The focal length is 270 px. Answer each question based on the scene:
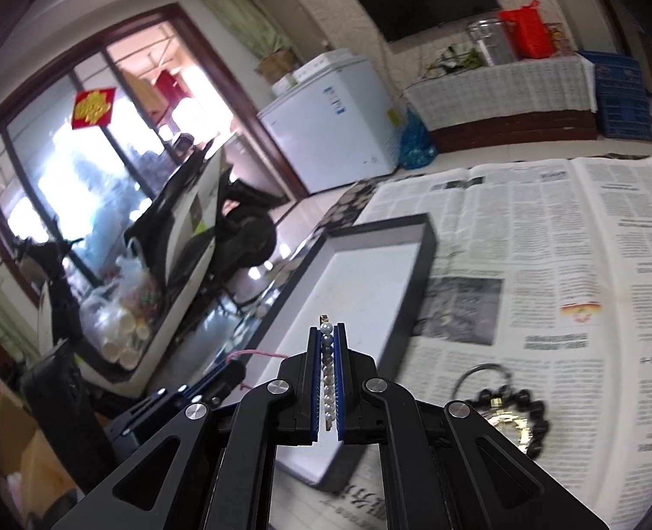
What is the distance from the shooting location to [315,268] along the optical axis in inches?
15.00

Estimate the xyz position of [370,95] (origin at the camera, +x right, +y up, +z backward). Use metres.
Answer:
(0.289, 1.130, -1.491)

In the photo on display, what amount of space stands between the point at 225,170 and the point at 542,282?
1402mm

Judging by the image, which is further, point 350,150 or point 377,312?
point 350,150

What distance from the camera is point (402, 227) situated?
12.68 inches

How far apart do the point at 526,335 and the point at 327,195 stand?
1.988m

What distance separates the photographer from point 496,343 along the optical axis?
178 millimetres

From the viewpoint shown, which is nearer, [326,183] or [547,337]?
[547,337]

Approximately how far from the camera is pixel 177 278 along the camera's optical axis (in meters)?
1.069

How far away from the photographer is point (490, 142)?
4.144 feet

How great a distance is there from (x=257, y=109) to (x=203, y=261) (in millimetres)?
1407

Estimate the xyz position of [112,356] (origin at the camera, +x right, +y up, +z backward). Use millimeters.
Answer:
(-896, -378, -797)

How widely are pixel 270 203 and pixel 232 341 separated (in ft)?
4.194

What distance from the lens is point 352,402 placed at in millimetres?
73

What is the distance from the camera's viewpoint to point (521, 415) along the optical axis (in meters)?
0.124

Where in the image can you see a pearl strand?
(327, 373)

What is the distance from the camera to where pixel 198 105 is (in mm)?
2779

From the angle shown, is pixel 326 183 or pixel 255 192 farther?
pixel 326 183
